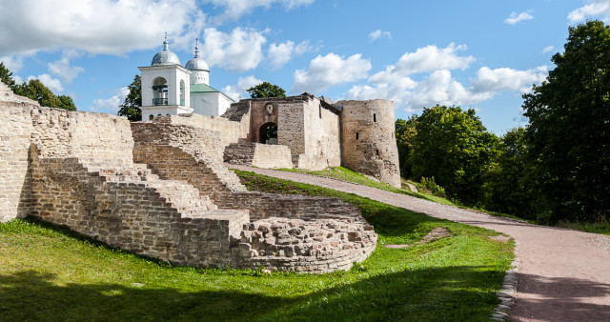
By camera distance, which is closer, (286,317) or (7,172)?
(286,317)

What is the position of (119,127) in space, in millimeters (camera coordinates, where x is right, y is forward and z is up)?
(-6381, 14914, 1165)

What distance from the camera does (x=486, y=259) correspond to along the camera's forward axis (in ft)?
28.1

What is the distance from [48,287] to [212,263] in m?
3.26

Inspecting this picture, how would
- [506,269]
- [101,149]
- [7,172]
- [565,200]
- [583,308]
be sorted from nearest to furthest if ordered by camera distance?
1. [583,308]
2. [506,269]
3. [7,172]
4. [101,149]
5. [565,200]

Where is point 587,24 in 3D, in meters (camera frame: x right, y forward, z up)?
(13.00, 19.94, 6.29)

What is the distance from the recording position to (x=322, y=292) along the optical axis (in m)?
7.44

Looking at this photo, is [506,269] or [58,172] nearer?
[506,269]

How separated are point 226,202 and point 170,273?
614 centimetres

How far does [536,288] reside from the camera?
6602mm

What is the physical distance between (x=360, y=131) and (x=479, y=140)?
1128cm

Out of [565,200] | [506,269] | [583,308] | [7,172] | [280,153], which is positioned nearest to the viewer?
[583,308]

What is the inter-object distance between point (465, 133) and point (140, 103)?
135 ft

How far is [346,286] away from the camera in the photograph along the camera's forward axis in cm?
747

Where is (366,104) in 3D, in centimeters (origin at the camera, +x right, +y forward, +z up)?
(607, 4281, 560)

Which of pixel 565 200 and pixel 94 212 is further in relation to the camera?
pixel 565 200

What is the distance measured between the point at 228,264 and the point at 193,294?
1.87m

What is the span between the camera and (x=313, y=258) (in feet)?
31.1

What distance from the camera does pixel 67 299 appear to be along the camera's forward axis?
23.8ft

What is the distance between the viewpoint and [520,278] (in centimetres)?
711

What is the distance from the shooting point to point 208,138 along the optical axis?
1820cm

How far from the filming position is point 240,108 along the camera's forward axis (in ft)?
122

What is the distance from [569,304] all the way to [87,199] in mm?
10413
